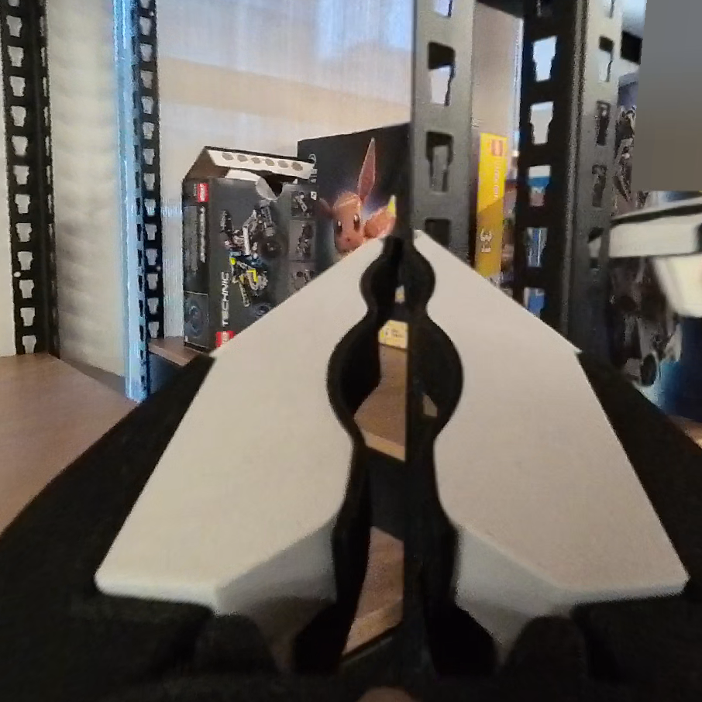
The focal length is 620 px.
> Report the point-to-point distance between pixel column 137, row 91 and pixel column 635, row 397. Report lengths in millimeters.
approx. 764 mm
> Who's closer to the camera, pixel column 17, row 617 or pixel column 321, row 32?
pixel column 17, row 617
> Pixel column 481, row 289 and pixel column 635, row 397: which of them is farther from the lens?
pixel column 481, row 289
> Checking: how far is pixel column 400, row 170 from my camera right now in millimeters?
approx. 712 mm
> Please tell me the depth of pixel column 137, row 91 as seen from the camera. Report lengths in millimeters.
approx. 723 mm
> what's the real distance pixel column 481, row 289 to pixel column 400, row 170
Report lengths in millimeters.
approx. 638 mm
